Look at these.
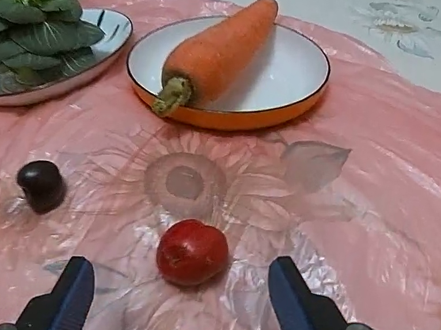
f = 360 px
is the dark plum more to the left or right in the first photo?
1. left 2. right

1.

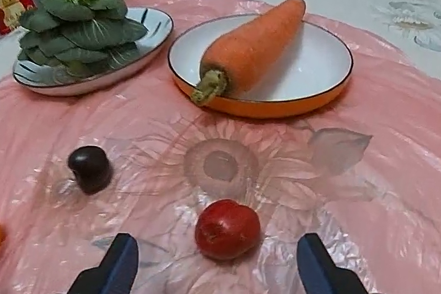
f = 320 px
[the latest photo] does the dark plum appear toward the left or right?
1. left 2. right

1.

